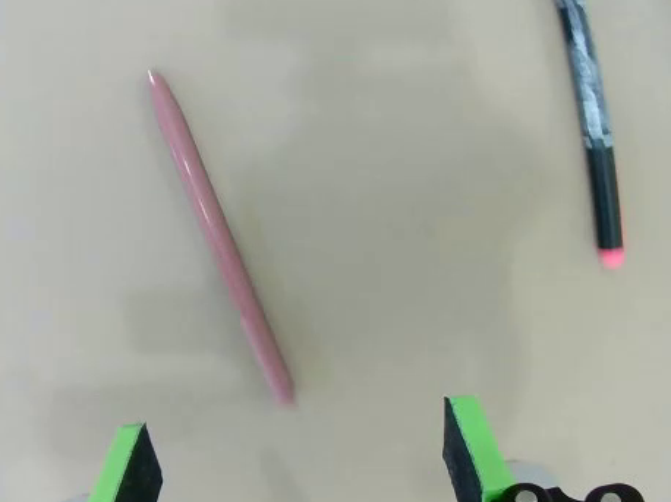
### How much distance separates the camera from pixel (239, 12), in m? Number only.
0.18

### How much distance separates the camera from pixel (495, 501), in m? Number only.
0.10

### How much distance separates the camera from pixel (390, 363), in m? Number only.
0.22

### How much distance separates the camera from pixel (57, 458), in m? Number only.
0.24

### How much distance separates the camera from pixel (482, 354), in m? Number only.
0.22

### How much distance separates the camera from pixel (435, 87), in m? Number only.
0.19

